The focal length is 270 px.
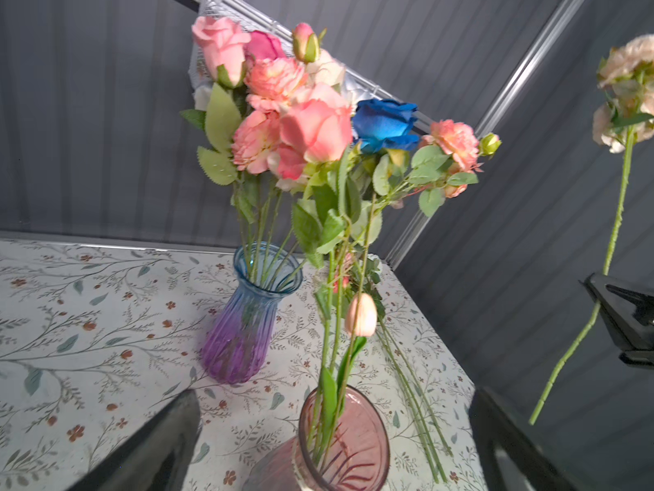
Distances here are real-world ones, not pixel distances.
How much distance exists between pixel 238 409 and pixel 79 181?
0.479 m

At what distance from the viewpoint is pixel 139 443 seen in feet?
0.231

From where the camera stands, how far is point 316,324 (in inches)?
25.80

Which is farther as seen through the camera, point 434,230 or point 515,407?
point 434,230

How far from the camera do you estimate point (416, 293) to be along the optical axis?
99.9 centimetres

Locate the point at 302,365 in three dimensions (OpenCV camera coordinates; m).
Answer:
(-0.049, 0.227, 0.557)

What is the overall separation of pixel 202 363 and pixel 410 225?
78.5 cm

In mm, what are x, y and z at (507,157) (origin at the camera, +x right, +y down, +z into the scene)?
(522, -236, 776)

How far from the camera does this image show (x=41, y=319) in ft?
1.394

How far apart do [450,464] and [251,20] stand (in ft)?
2.733

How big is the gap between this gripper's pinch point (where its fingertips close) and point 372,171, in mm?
209

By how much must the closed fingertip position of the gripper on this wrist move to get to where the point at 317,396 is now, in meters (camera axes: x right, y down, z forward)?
(-0.011, 0.092, 0.186)

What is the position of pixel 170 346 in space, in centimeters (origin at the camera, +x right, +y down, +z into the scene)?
(-26.4, 16.1, 47.5)

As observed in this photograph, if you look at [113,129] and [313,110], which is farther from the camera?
[113,129]

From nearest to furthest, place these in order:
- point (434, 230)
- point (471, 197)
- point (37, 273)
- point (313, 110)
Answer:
point (313, 110)
point (37, 273)
point (471, 197)
point (434, 230)

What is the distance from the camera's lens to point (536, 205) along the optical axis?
2.323ft

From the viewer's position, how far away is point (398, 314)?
828 mm

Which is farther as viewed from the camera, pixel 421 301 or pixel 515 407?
pixel 421 301

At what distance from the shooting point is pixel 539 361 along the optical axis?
677 millimetres

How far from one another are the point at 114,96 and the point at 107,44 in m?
0.069

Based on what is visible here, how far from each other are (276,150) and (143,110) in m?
0.360

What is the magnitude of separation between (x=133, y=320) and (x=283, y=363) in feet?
0.885

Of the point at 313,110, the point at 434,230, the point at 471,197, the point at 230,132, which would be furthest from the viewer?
the point at 434,230

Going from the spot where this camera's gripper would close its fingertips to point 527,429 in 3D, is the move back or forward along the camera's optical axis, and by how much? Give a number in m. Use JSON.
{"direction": "back", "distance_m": 0.023}

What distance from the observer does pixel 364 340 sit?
0.970 ft

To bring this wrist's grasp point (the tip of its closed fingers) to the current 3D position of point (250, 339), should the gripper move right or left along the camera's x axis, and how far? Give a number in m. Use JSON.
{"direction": "left", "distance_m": 0.117}

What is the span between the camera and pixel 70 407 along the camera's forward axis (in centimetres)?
36.6
